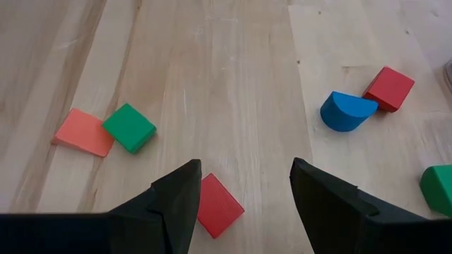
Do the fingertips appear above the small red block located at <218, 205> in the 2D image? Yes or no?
Yes.
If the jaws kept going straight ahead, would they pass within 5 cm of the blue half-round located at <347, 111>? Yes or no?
No
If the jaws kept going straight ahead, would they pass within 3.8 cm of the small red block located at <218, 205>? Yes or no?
No
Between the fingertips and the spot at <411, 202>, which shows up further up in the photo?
In the photo, the fingertips appear further up.
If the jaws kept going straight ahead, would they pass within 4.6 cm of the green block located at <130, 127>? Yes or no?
No
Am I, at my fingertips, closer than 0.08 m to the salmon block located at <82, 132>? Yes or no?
No
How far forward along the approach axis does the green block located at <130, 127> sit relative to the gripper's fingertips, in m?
Moving straight along its axis, the tool tip reaches the level of the green block located at <130, 127> after 0.09 m.
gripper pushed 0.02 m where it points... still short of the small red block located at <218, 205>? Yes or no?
Yes
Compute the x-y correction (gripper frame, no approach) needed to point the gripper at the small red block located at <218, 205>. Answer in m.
The sideways and vertical offset from the gripper's axis to the small red block located at <218, 205> is 0.02 m to the left and 0.06 m down.
